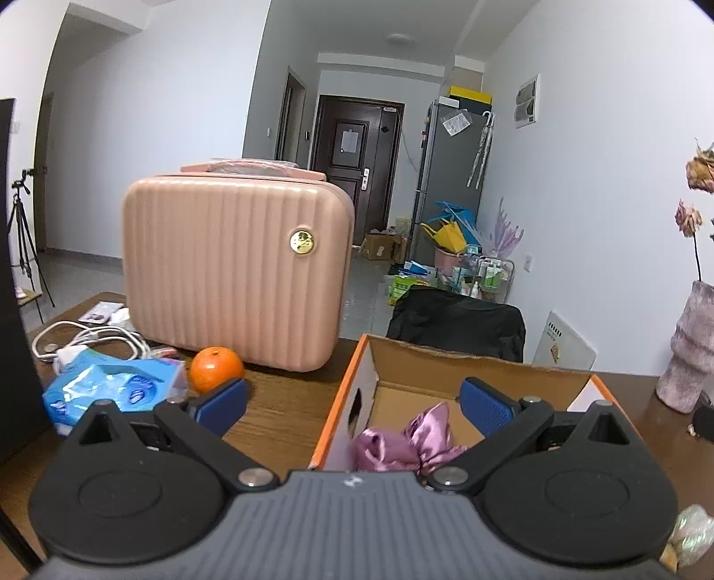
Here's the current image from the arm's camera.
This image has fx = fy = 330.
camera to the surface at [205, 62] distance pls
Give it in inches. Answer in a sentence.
Seen from the camera, the surface at [205, 62] lies at a depth of 80.4 in.

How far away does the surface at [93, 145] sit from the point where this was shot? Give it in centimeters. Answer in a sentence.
The surface at [93, 145] sits 229.1 cm from the camera.

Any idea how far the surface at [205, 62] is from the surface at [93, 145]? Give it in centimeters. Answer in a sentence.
The surface at [93, 145] lies at a distance from the surface at [205, 62] of about 145.3 cm.

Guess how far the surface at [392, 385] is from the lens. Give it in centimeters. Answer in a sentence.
The range from the camera to the surface at [392, 385] is 42.3 cm.

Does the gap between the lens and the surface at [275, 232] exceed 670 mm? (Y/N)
N

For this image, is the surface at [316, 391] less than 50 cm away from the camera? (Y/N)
Y

